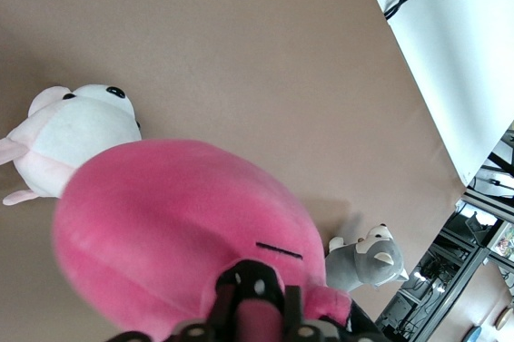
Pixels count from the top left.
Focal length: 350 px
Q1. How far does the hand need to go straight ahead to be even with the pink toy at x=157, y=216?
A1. 13 mm.

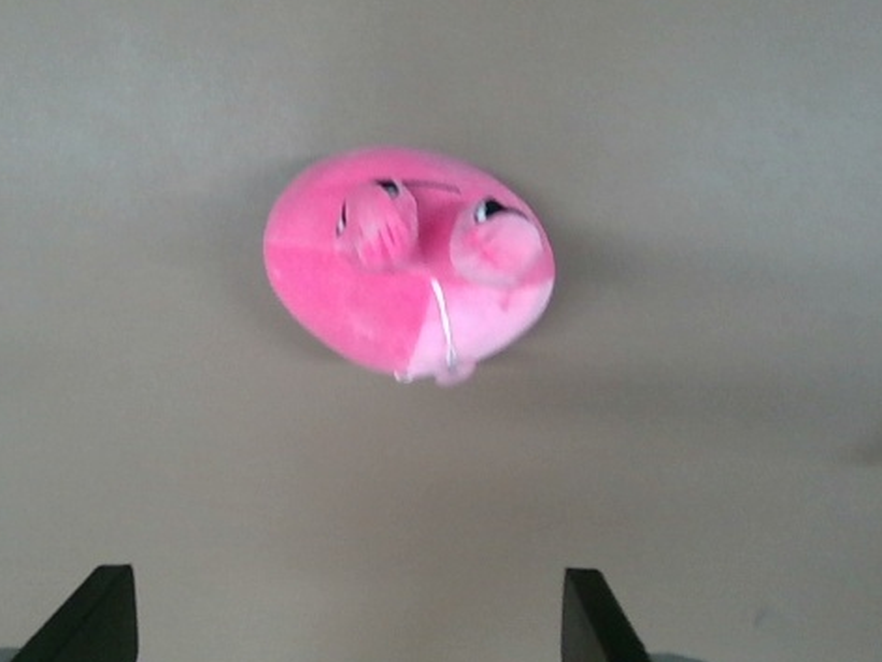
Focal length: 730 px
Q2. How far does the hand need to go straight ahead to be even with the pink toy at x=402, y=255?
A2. 233 mm.

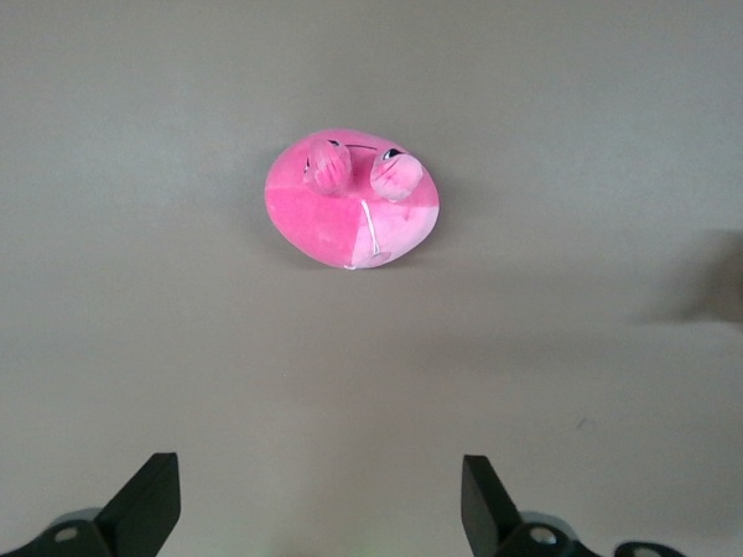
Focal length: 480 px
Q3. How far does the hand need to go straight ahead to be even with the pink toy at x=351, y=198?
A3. 314 mm.

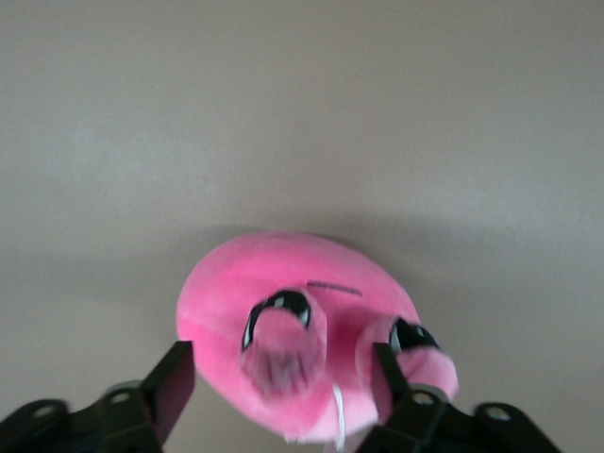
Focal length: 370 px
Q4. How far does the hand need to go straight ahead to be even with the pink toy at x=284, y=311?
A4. 16 mm.

